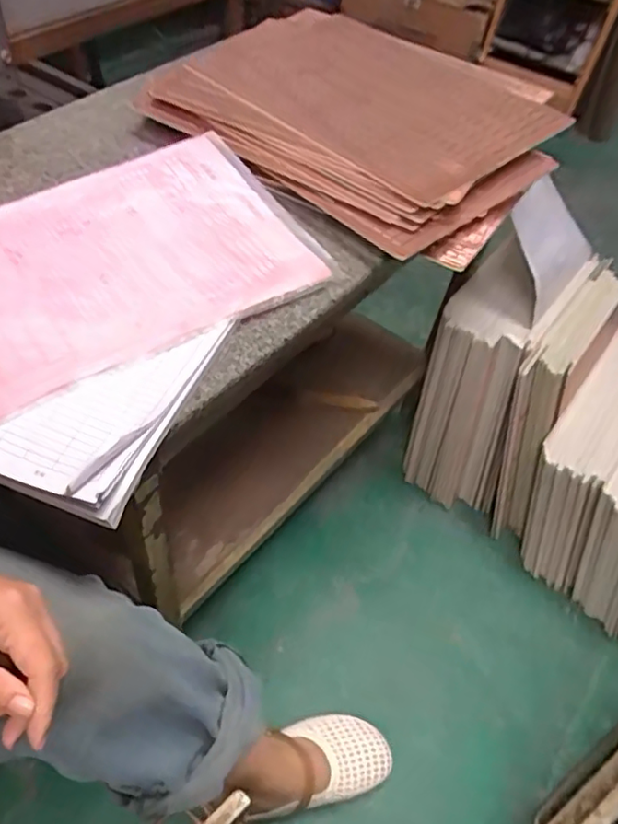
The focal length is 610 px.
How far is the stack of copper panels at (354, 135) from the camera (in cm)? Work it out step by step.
Opposite edges: (139, 99), (570, 121)
Real size: about 46.0 cm
Size in the image = sqrt((570 - 139)^2 + (121 - 99)^2) = 432 px
Depth = focal length * real size / size in the image = 610 * 46.0 / 432 = 65.0 cm
